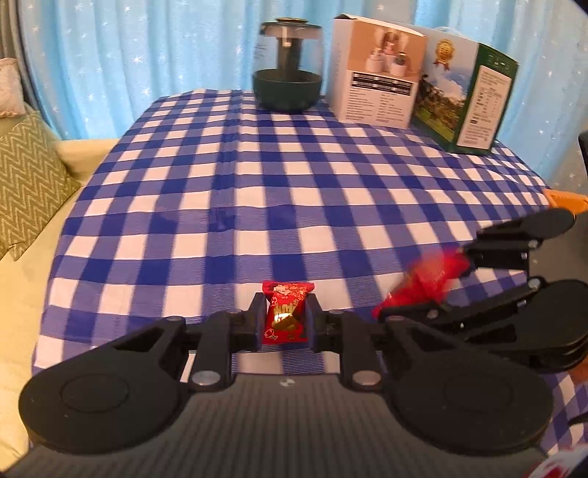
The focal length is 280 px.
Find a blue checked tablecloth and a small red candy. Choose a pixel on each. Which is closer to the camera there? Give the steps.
Blue checked tablecloth: pixel (294, 184), depth ~ 29.0 cm
Small red candy: pixel (287, 293), depth ~ 15.4 cm
Compare the depths: 15.4 < 29.0
Closer: small red candy
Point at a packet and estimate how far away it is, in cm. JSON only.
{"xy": [422, 279], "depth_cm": 15.4}
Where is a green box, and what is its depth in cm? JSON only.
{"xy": [466, 98], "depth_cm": 32.4}
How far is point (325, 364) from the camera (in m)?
0.164
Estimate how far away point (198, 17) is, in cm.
55.0
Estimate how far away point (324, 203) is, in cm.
27.2
